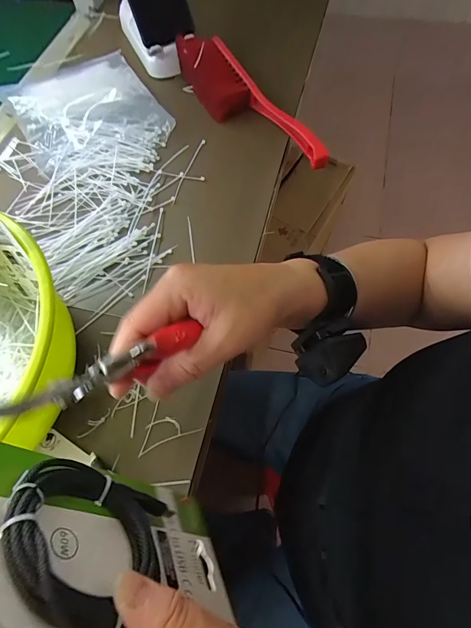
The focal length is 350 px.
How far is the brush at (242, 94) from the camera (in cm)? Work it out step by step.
Edges: (181, 36), (312, 168)
True size across the view ≈ 26.5 cm
Size in pixels = √((312 − 181)² + (168 − 36)²) = 186 px
Depth = focal length × true size / size in pixels = 350 × 26.5 / 186 = 49.9 cm
